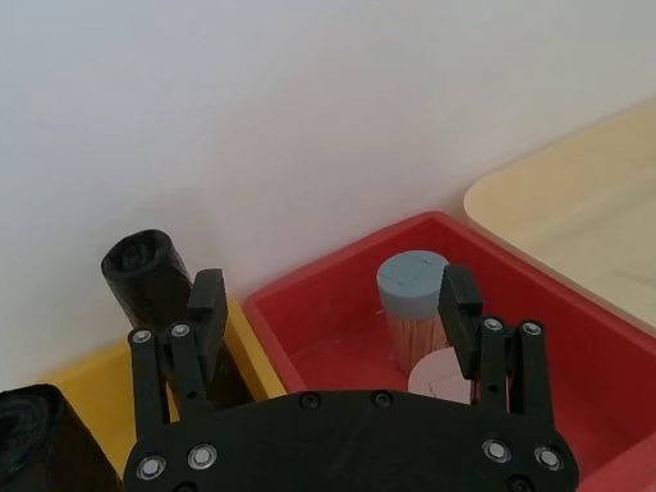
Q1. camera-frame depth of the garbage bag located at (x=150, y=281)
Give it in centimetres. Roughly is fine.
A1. Close to 27 cm.

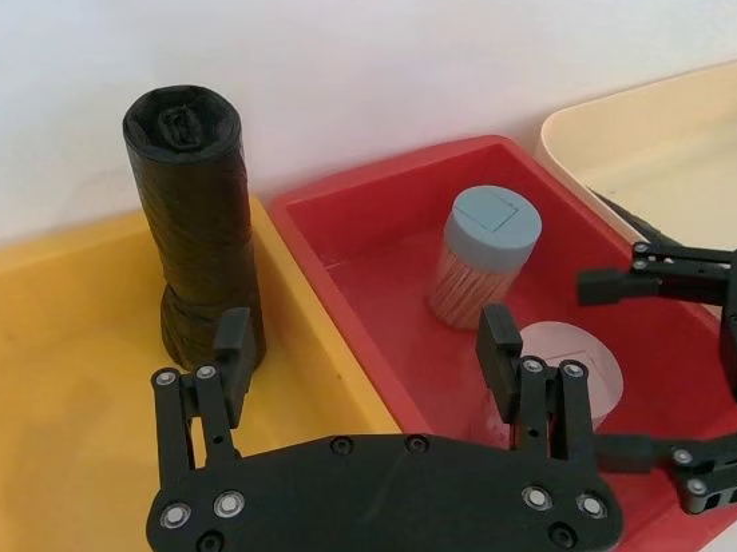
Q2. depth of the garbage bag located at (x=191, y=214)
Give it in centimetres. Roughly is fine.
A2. Close to 19 cm.

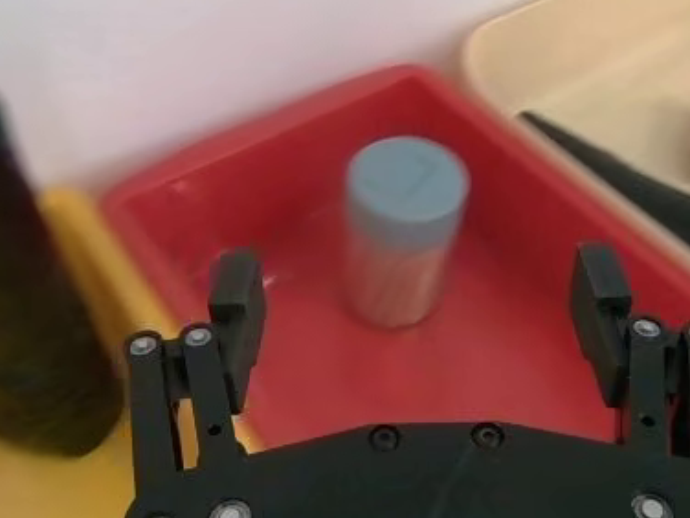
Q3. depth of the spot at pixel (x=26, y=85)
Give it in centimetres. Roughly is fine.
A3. Close to 27 cm.

